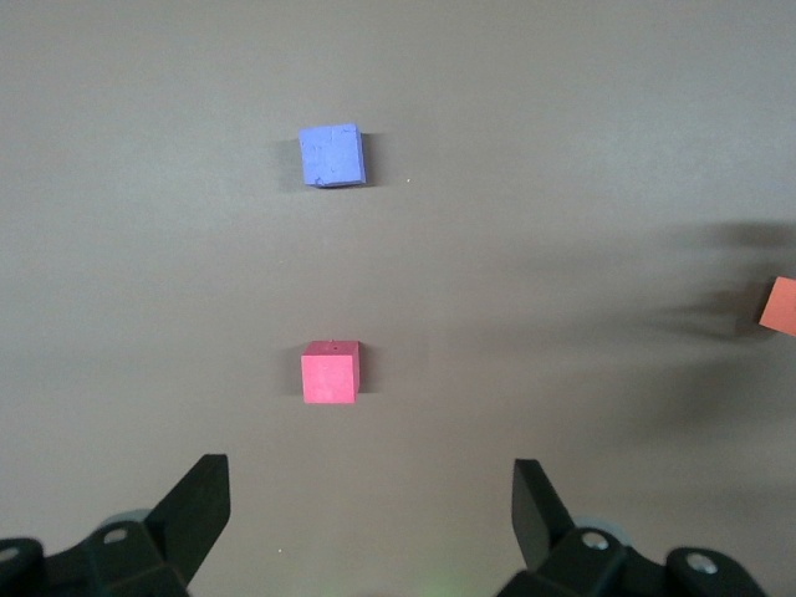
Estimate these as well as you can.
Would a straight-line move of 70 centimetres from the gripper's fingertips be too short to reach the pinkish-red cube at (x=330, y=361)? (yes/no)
no
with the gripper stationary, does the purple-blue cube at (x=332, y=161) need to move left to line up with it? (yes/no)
no
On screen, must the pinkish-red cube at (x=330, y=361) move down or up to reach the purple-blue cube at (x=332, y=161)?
up
